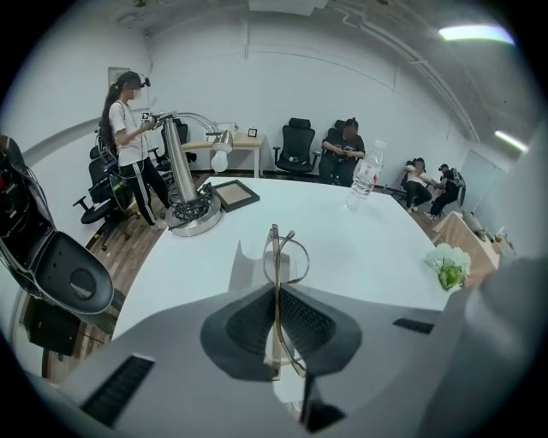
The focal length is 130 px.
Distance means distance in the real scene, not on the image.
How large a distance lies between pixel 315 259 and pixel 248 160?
2414 millimetres

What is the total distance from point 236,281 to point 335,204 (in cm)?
38.0

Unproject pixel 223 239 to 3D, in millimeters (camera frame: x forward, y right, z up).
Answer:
(270, -111, -44)

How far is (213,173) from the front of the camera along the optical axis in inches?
93.33

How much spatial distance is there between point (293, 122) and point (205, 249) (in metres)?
2.210

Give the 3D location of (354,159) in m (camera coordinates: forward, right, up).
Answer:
(1.556, 1.154, 0.863)

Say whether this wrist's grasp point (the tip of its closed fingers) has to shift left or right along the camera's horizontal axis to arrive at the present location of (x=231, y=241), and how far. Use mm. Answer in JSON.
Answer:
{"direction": "left", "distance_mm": 98}

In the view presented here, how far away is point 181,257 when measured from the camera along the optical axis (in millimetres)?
224

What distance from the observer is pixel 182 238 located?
0.261m

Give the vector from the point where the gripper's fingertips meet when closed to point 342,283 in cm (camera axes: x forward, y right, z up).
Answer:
(10.3, 12.1, -6.7)

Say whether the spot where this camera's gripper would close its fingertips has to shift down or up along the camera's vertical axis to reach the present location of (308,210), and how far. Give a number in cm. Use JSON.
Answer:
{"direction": "up", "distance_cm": 8.4}

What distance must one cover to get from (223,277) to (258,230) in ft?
0.427

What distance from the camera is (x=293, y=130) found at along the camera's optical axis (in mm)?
1772

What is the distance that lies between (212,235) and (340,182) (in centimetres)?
194.3

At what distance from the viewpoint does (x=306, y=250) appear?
26.7 centimetres

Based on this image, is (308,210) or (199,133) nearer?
(308,210)

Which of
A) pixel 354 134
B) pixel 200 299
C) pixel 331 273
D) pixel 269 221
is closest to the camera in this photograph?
pixel 200 299

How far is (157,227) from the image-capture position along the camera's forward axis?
1221 millimetres

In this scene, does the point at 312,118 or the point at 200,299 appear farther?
the point at 312,118

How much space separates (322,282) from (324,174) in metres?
1.874

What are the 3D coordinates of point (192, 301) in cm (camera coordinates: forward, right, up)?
(16.8, -13.2, -13.2)

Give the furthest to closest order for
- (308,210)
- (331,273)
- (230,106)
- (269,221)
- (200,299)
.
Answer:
(230,106) > (308,210) > (269,221) > (331,273) > (200,299)

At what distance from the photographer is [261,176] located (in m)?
2.317

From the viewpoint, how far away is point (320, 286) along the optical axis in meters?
0.209

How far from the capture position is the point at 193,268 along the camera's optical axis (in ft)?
0.696

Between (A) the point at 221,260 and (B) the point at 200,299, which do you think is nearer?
(B) the point at 200,299

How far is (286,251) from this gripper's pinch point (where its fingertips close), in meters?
0.150
